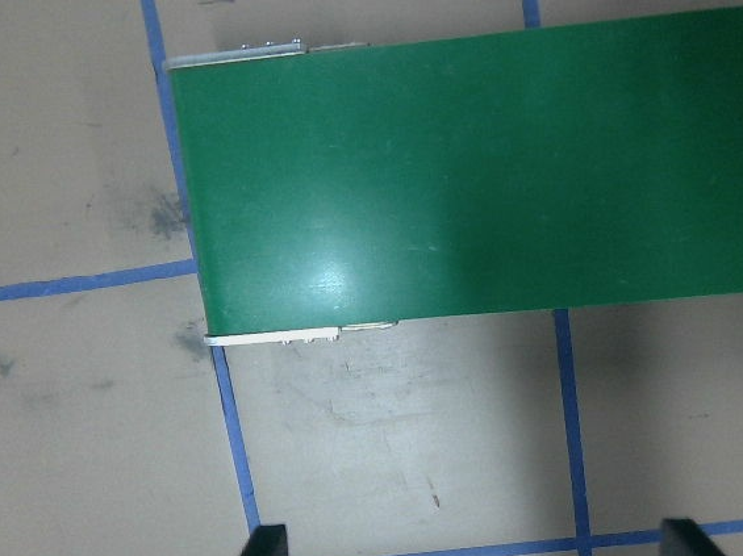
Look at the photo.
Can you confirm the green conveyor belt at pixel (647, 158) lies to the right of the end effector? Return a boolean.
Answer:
true
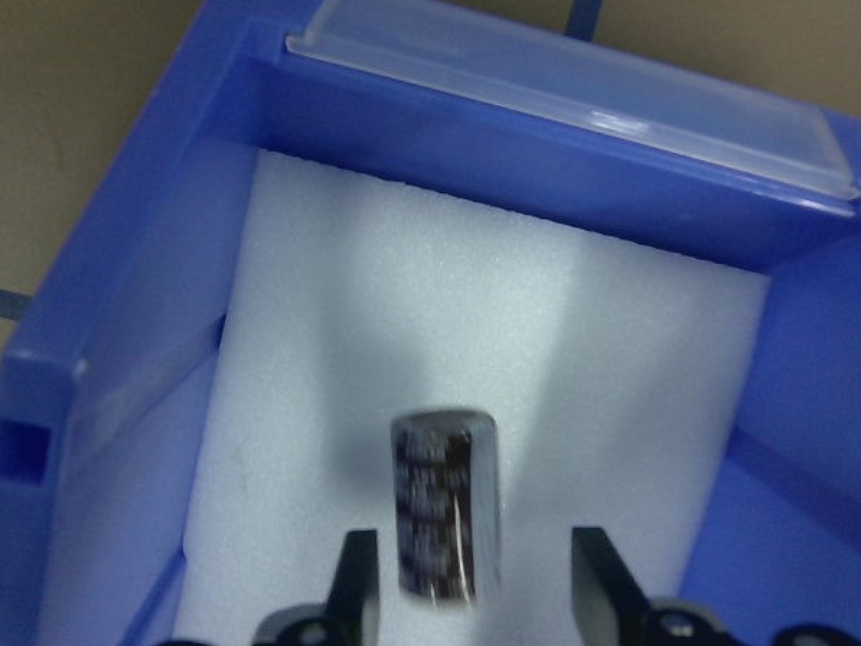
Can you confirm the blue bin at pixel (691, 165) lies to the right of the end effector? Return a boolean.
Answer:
true
